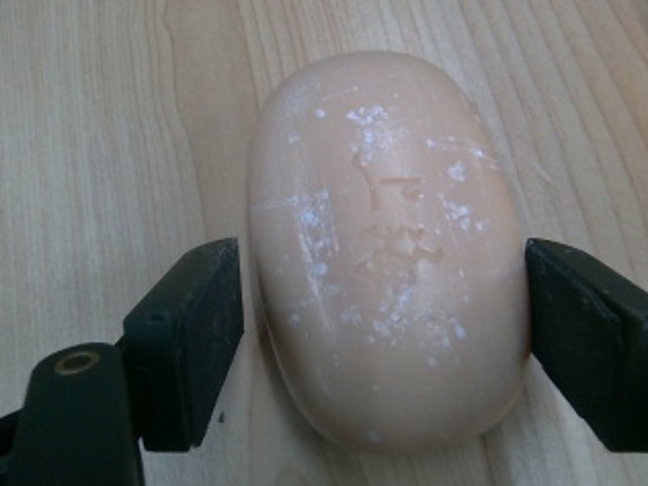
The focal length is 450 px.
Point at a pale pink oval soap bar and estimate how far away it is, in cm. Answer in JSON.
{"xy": [386, 234], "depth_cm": 7.7}
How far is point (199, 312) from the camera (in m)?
0.070
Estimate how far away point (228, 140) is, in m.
0.123
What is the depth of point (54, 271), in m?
0.114
